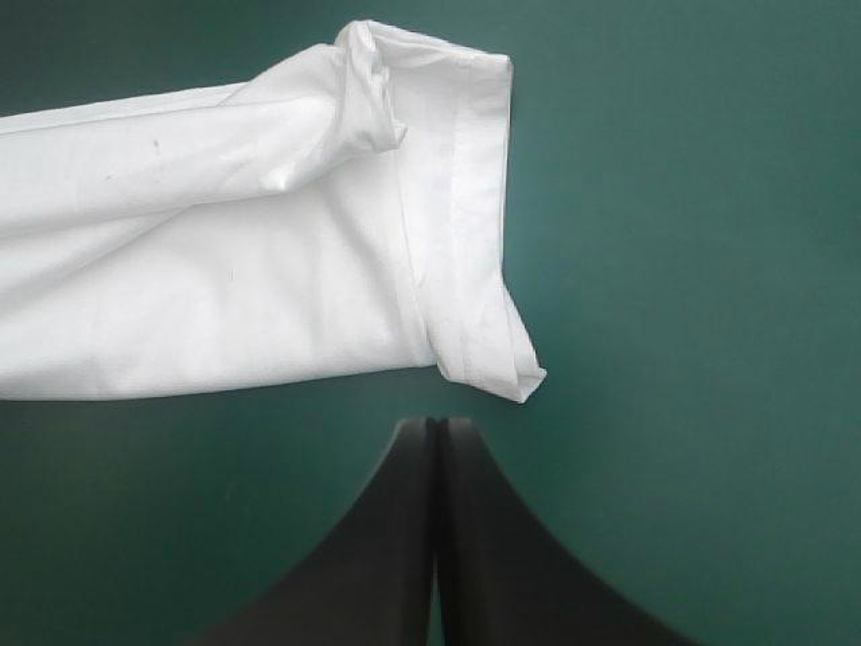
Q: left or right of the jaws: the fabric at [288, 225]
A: Left
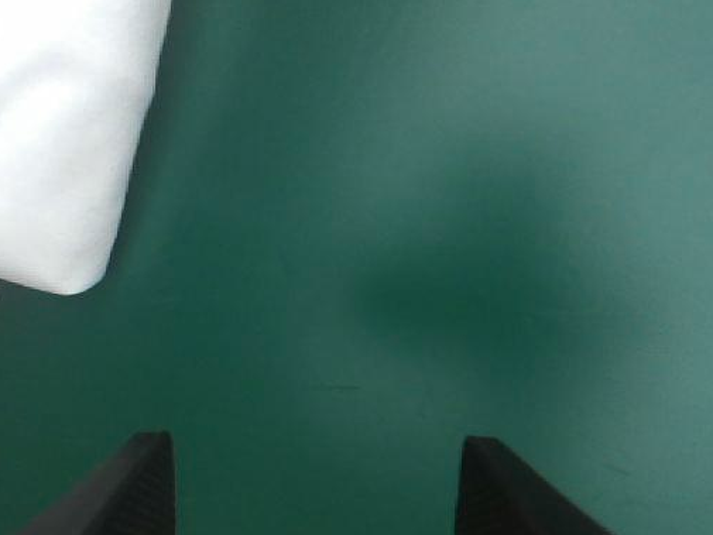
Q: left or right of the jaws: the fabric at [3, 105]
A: Left
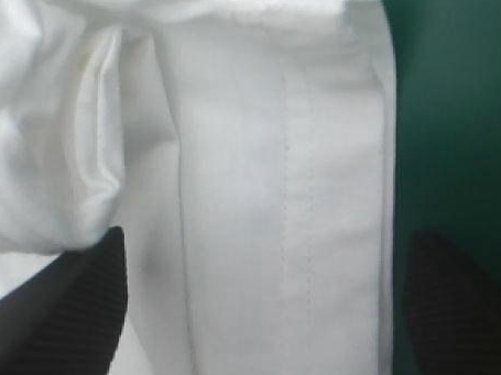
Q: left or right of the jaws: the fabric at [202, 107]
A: Left
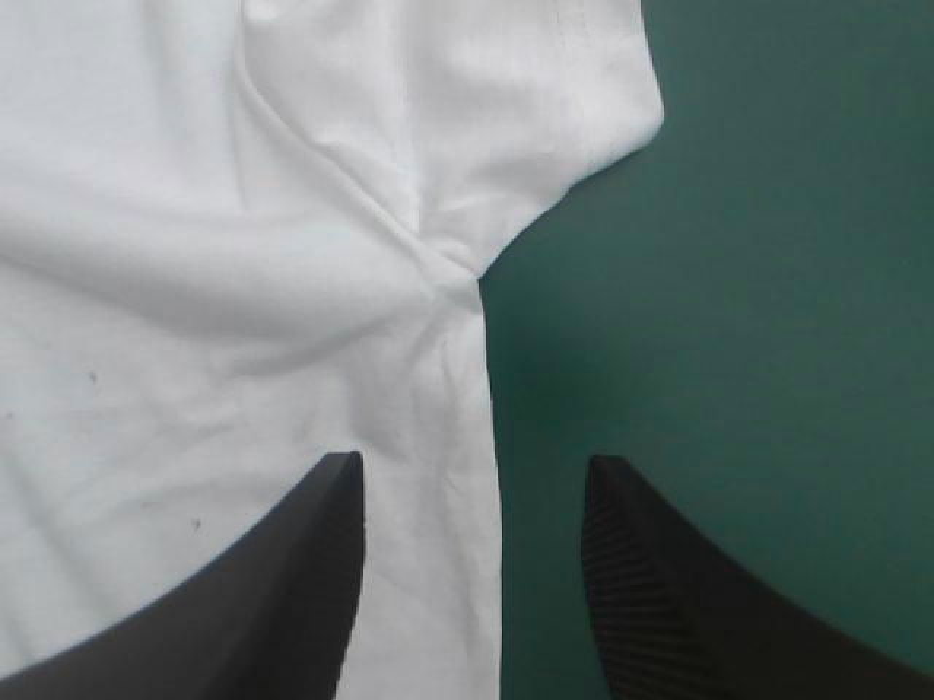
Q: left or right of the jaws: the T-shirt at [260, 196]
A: Left
